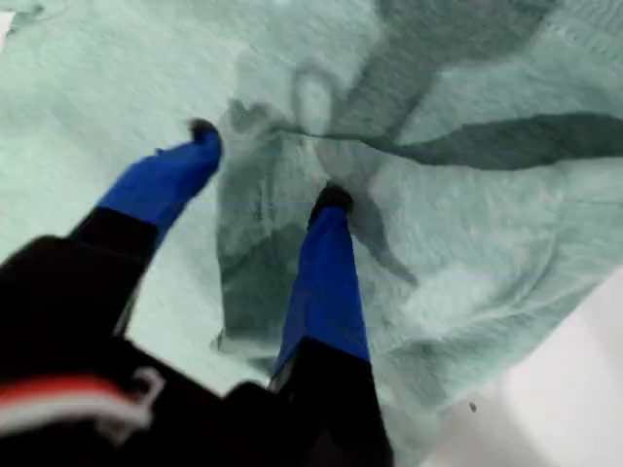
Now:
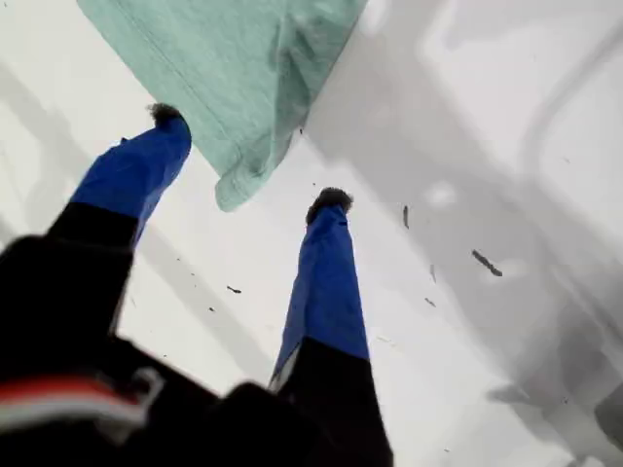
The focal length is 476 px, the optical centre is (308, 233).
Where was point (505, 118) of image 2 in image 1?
out of view
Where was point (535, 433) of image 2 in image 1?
out of view
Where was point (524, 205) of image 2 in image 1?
out of view
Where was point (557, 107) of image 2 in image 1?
out of view
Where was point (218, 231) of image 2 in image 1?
out of view
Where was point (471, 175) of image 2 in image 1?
out of view
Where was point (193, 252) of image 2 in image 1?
out of view
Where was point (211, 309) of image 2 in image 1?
out of view
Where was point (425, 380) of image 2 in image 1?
out of view
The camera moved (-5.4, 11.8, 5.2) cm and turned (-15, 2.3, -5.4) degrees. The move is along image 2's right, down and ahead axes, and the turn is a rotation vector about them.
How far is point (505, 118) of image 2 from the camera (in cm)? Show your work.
In image 1: out of view, so can't triangulate
Depth by eye ≈ 17.5 cm
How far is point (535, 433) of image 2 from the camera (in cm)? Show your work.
In image 1: out of view, so can't triangulate
Depth by eye ≈ 23.0 cm
